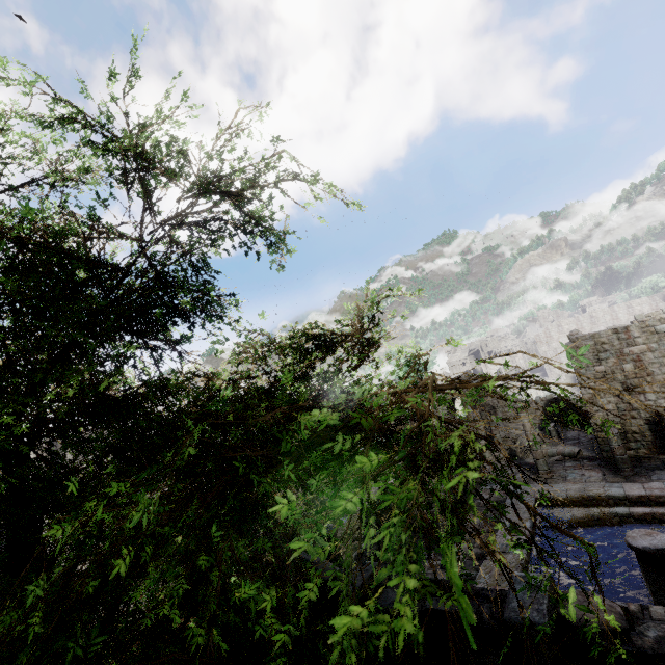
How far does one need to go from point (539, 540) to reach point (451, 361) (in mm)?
69379

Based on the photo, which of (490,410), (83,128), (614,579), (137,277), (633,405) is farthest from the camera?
(490,410)

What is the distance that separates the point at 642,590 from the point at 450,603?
13.8m

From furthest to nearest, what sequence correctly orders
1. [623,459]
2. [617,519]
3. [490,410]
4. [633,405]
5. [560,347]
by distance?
1. [560,347]
2. [490,410]
3. [633,405]
4. [623,459]
5. [617,519]

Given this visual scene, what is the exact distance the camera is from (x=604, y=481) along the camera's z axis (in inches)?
627

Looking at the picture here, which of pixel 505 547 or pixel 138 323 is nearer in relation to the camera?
pixel 138 323

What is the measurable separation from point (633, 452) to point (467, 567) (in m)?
12.9

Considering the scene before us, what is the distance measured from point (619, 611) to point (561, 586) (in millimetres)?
9777

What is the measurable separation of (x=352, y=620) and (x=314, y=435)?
1620 mm

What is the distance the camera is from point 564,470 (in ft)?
60.2

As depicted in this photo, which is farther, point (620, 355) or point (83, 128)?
point (620, 355)

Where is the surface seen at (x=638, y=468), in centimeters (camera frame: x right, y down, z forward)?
(1514, 671, 1645)

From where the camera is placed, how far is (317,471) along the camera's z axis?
3.27m

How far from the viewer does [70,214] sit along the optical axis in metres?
2.21

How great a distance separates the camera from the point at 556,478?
17562mm

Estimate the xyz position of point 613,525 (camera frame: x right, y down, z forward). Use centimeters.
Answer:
(1096, 751, 1296)

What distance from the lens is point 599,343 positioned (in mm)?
18703

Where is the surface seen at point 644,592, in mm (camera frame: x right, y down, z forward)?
(8980, 7486, 9562)

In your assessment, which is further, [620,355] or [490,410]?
[490,410]

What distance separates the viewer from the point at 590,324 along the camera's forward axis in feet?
190

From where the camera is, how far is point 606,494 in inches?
555

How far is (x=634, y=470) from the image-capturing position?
633 inches

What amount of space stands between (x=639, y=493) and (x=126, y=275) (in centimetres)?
1918
